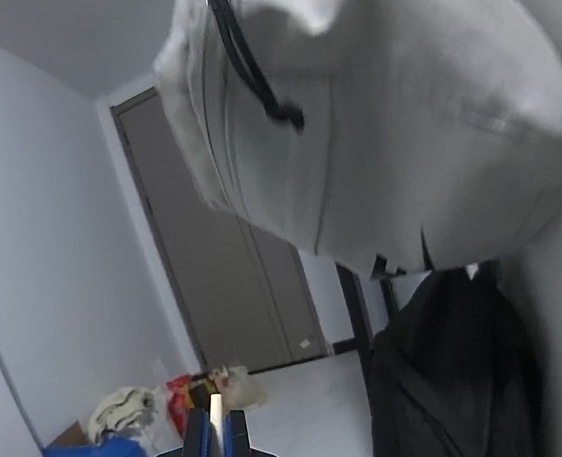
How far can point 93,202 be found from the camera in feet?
6.462

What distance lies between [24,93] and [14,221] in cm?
82.4

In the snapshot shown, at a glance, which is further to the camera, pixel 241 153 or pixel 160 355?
pixel 160 355

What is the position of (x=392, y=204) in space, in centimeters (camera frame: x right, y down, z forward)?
(5.9, -1.4, 19.6)

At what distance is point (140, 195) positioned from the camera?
2379 millimetres

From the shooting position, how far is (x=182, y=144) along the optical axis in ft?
0.680

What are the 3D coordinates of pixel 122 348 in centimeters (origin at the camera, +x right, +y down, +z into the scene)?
(-79.8, 59.0, 173.4)

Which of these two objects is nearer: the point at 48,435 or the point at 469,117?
the point at 469,117

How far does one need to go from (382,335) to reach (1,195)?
5.118 ft

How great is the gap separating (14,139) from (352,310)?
5.417 feet

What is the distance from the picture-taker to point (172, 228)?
2.405m

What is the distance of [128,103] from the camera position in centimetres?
240.9

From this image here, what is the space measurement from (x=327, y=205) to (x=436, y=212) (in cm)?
5.8

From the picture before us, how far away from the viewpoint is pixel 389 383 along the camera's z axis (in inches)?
11.53

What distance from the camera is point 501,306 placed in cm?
25.5

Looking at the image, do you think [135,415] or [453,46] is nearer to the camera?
[453,46]

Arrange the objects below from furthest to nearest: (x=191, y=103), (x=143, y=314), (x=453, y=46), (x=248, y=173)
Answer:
(x=143, y=314) → (x=248, y=173) → (x=191, y=103) → (x=453, y=46)

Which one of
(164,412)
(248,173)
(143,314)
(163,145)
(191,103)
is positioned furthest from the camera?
(163,145)

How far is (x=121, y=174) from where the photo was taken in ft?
7.776

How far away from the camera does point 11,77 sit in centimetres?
154.5

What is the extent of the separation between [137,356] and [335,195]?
6.388 ft

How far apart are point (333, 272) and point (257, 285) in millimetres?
481

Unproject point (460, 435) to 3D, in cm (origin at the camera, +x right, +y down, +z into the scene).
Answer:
(12.9, 12.9, 21.2)
